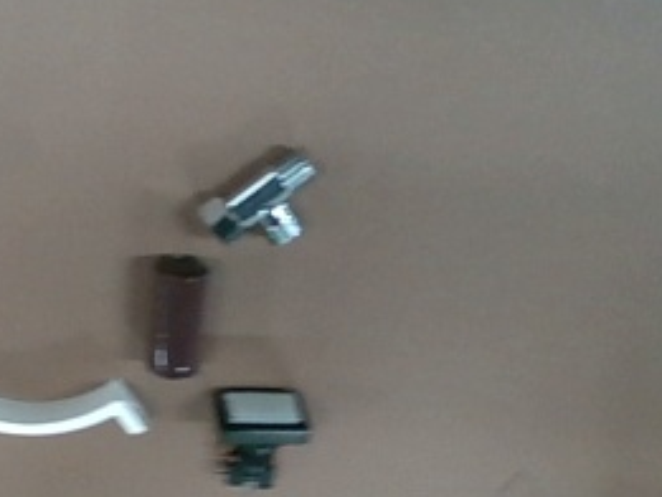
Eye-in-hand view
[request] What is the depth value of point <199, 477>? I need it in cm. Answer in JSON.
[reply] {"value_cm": 58.3}
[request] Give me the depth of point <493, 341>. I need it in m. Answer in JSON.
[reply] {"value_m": 0.594}
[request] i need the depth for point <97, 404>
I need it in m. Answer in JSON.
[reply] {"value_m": 0.530}
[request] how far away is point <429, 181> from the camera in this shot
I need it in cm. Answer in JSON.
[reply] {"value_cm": 54.1}
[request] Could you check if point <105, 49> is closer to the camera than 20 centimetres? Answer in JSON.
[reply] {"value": false}
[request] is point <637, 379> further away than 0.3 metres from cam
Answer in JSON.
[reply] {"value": true}
